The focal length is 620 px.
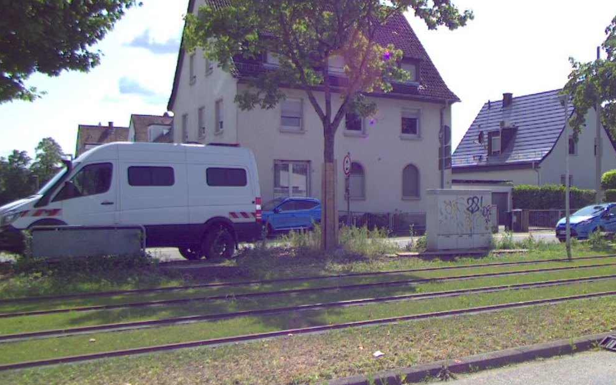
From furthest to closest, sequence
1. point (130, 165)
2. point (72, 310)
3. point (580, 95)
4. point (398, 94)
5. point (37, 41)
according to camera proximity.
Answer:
1. point (398, 94)
2. point (580, 95)
3. point (130, 165)
4. point (37, 41)
5. point (72, 310)

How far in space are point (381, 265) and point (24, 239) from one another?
7.48 meters

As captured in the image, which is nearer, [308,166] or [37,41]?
[37,41]

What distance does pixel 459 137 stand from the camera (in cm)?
4812

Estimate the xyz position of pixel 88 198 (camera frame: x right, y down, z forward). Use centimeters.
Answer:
(-460, 12, 1340)

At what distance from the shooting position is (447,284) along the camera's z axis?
1139cm

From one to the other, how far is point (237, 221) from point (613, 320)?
31.3 feet

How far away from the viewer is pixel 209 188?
14819 mm

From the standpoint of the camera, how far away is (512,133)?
43.0 metres

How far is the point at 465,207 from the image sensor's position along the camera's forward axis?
17.2 meters

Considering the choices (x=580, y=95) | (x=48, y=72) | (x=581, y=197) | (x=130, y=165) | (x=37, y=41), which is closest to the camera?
(x=37, y=41)

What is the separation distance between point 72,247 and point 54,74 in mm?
3566

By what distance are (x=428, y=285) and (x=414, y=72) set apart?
22.9 m

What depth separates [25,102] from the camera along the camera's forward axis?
13.9 m

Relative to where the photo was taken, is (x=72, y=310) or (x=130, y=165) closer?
(x=72, y=310)

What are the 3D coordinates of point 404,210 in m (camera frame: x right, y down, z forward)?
(4.94, 0.88, 31.11)

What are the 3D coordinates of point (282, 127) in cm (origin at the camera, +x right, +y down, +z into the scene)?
(-110, -283, 2829)

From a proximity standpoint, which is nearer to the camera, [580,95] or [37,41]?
[37,41]

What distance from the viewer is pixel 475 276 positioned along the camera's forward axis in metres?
12.3

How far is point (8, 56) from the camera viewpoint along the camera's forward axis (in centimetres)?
1249

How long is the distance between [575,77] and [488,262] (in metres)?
15.8

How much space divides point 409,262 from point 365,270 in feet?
5.46

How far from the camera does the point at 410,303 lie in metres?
9.59
